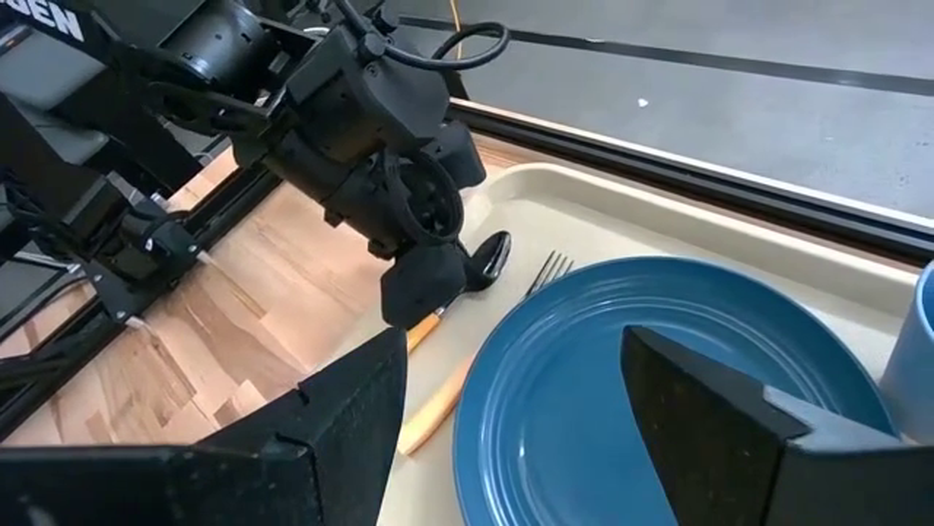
- If I want a cropped picture showing the fork seen at (x=423, y=424) without the cup seen at (x=907, y=385), should I cut from the right or left side?
- right
- If a hand at the photo's centre reaches for the cup seen at (x=907, y=385), does it go left or right?
- right
